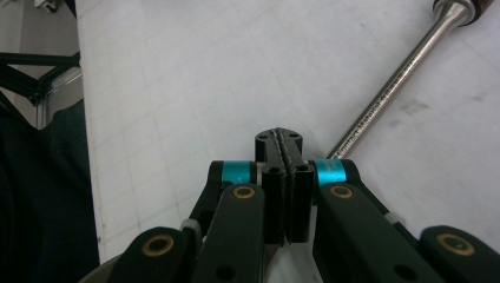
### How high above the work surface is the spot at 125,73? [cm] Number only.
0.0

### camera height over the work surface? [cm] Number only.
10.7

